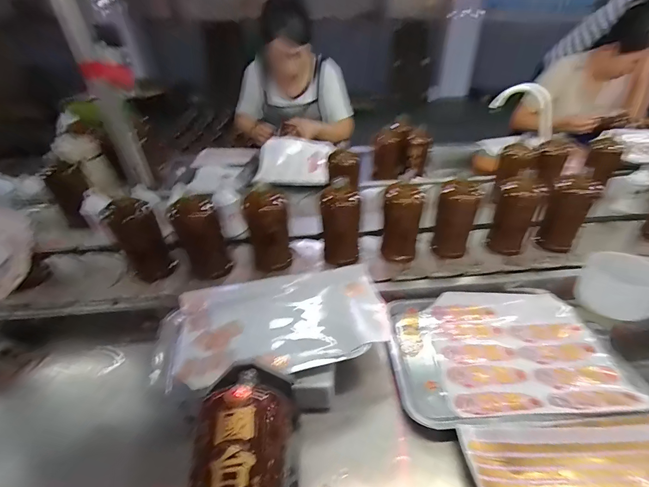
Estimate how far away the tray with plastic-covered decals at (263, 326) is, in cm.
52.9
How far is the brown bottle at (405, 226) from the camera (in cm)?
67.6
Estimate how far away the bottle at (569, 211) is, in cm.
71.5
